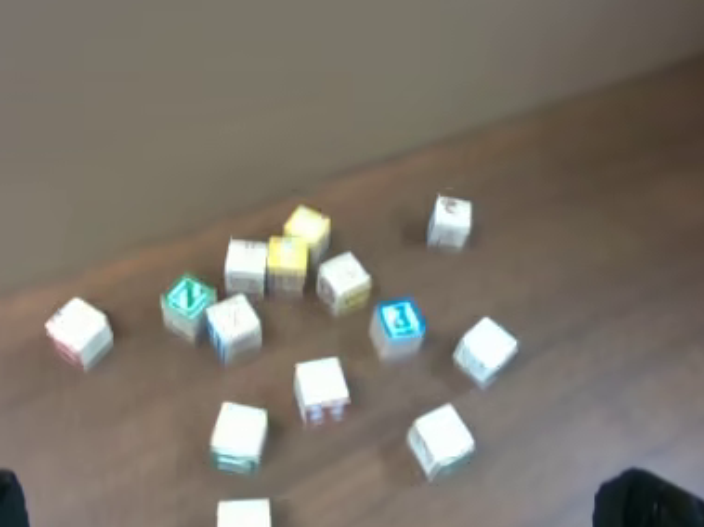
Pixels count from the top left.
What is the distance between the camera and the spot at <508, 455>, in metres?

approx. 0.42m

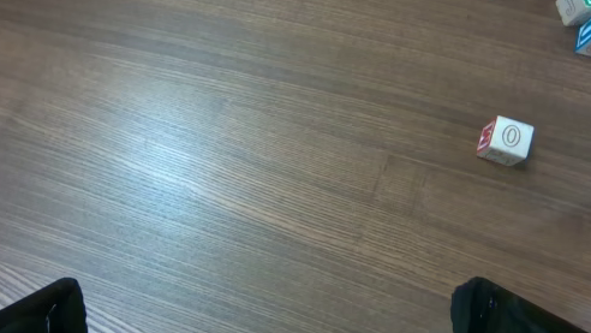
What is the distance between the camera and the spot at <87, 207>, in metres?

approx. 0.36m

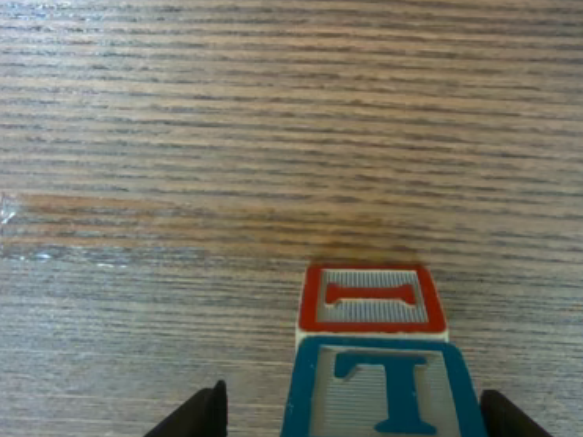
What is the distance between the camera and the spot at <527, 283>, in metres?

approx. 0.12m

